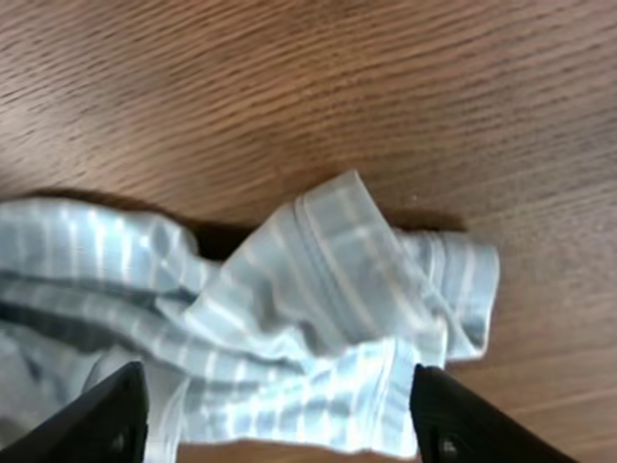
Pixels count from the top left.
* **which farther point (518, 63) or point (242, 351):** Point (242, 351).
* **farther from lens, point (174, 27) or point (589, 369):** Point (589, 369).
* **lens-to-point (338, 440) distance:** 0.173 meters.
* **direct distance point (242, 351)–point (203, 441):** 0.056 meters.
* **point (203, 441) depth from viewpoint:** 0.180 meters.
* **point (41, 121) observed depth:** 0.131 meters.
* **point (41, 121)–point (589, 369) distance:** 0.224 meters.
